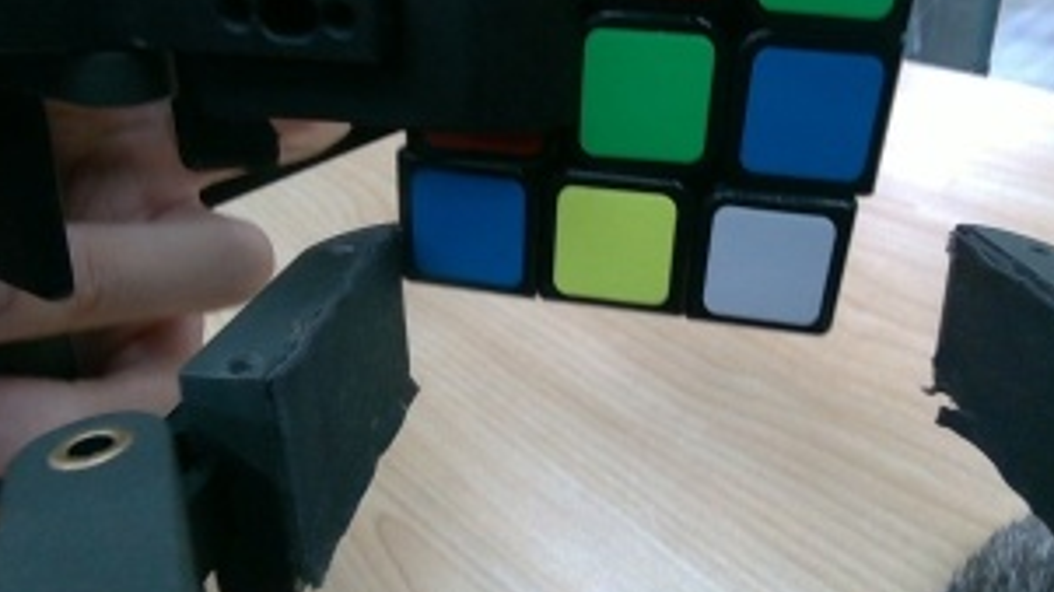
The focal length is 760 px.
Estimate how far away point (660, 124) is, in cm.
7.3
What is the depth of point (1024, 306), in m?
0.100
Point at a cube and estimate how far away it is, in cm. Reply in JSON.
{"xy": [660, 68], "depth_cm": 7.0}
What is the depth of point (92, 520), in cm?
6.3
